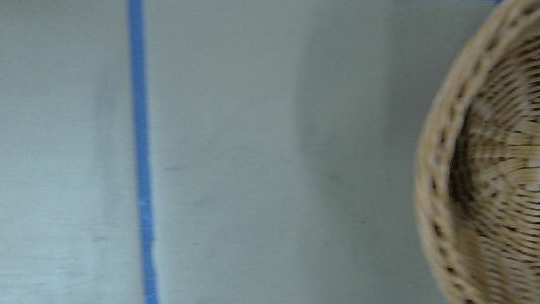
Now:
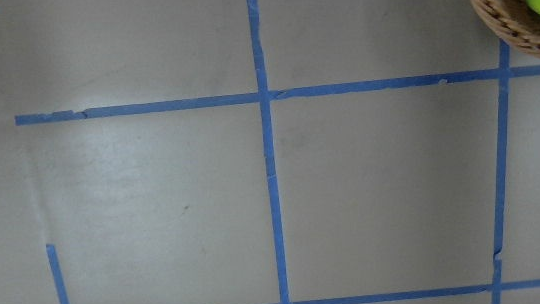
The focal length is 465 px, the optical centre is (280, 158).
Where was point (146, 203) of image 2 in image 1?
out of view
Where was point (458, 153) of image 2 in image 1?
out of view
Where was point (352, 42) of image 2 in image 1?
[279, 274]
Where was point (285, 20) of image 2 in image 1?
[190, 238]
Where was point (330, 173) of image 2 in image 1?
out of view
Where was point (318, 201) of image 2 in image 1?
out of view
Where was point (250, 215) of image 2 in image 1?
out of view
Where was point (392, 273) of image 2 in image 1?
out of view
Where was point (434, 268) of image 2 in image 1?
out of view
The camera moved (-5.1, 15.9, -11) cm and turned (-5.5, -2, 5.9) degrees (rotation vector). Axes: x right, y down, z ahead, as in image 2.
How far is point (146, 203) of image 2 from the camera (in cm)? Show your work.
In image 1: out of view, so can't triangulate
Estimated depth ≈ 48.6 cm
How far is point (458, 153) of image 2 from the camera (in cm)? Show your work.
In image 1: out of view, so can't triangulate
Estimated depth ≈ 47.4 cm
